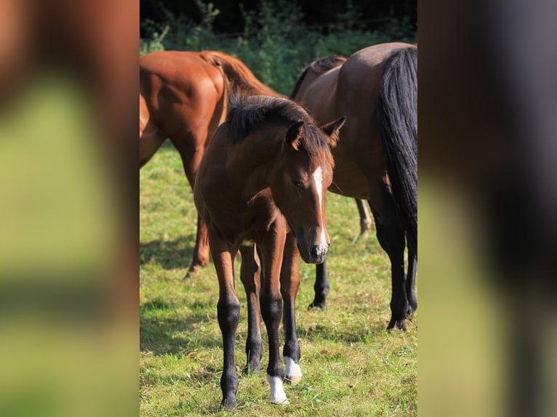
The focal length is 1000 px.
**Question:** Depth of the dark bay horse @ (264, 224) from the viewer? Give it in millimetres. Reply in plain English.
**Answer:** The dark bay horse @ (264, 224) lies at roughly 3803 mm from the camera.

